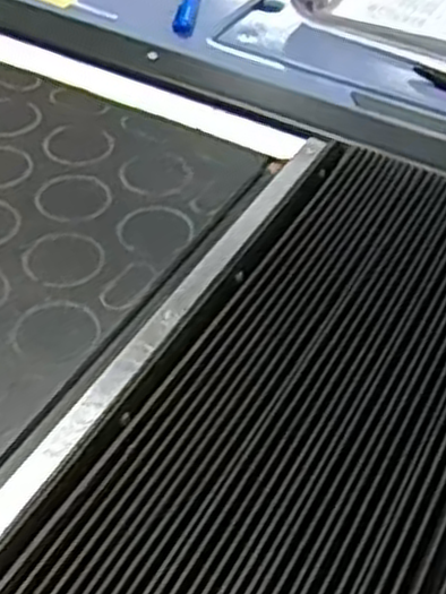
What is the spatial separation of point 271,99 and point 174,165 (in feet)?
0.37

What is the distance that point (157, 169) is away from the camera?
1.692 feet

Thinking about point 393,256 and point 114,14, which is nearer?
point 393,256

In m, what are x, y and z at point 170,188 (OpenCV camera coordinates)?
(-0.030, -0.064, 0.502)

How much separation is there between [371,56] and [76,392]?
1.201 ft

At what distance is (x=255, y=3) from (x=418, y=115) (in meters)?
0.18

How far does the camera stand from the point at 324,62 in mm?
621

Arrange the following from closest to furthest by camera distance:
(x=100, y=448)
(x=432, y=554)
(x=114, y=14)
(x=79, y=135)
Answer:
(x=432, y=554) → (x=100, y=448) → (x=79, y=135) → (x=114, y=14)

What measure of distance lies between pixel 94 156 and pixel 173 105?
2.92 inches

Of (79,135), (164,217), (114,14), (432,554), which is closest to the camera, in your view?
(432,554)

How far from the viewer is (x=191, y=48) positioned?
620 mm

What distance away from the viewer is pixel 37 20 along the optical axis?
25.72 inches

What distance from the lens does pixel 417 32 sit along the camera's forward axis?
2.117ft

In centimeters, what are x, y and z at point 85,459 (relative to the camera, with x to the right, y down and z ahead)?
(-5.8, 7.0, 36.4)

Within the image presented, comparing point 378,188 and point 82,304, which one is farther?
point 378,188

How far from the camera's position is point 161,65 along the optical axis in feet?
2.00

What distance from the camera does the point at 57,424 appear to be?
37.5 cm

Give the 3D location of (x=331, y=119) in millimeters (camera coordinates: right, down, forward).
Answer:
(73, -120, 566)

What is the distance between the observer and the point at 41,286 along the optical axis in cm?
44.0

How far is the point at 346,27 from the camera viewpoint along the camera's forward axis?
25.07 inches

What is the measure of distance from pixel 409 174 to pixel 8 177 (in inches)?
9.39

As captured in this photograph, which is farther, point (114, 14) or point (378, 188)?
point (114, 14)

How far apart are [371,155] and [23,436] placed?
278 mm
